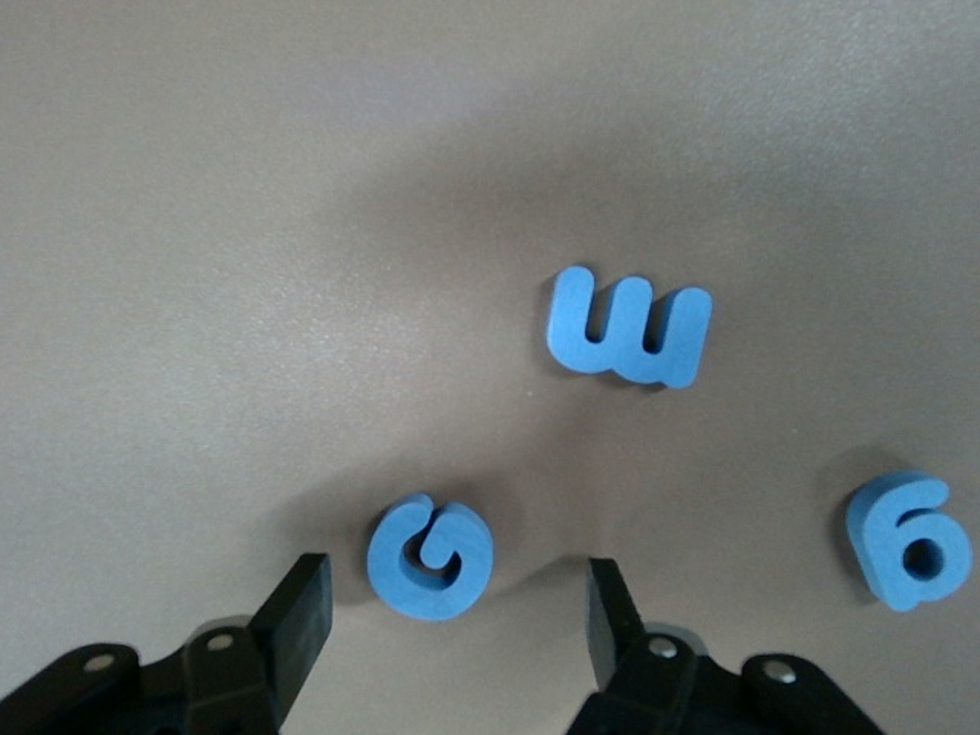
### When the small blue letter at (x=913, y=552) is pulled away from the blue curled foam letter at (x=457, y=544), which side of the small blue letter at (x=913, y=552) goes last, left or right?
left

### If a line-scan sensor read this frame column by column starting from the right edge, which would it capture first, the blue m-shaped letter at (x=620, y=352) or the blue curled foam letter at (x=457, y=544)?
the blue m-shaped letter

### Would a gripper nudging the small blue letter at (x=913, y=552) straight to the image's closest side edge push it right or left?
right

